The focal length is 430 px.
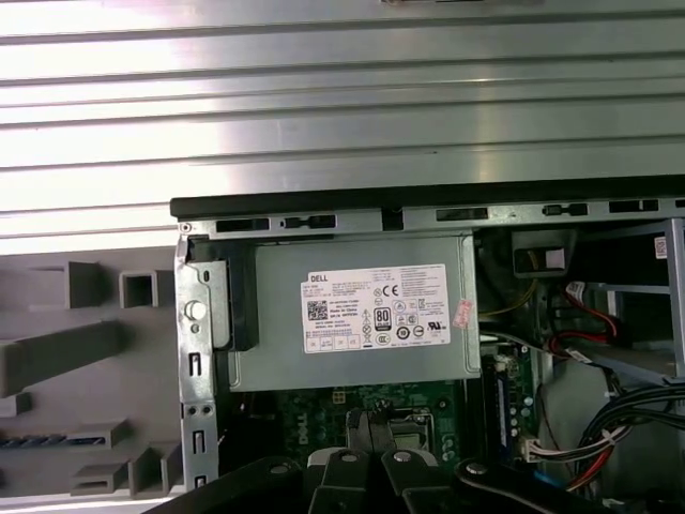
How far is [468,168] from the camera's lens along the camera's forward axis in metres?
0.388

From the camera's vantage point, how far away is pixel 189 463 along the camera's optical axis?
20.5cm

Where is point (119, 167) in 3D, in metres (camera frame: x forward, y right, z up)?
(0.381, -0.200, 0.086)

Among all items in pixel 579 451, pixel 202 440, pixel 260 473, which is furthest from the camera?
pixel 579 451

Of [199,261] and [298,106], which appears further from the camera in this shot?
[298,106]

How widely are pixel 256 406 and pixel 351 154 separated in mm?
228

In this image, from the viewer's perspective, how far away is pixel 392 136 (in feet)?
1.270

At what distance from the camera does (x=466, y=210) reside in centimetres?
21.7

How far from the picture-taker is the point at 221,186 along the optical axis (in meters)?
0.382

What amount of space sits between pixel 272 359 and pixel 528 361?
246 millimetres

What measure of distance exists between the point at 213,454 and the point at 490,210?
18.5 centimetres

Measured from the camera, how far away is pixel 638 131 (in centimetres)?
39.0

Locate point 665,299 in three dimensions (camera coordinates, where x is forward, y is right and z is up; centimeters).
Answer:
(28.4, 21.9, -2.5)

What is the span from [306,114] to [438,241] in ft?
0.721

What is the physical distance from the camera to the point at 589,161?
0.389 meters

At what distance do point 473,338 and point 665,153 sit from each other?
318 mm

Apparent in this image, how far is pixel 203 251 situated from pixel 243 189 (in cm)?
18.0

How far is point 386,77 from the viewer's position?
388 mm

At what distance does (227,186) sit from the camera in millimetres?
382

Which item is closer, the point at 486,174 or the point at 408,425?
the point at 408,425

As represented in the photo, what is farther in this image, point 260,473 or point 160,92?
point 160,92

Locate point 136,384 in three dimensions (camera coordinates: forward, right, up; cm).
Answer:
(36.9, -17.9, -10.7)

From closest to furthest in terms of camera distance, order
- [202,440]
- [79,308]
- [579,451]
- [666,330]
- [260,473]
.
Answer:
[260,473] < [202,440] < [666,330] < [579,451] < [79,308]
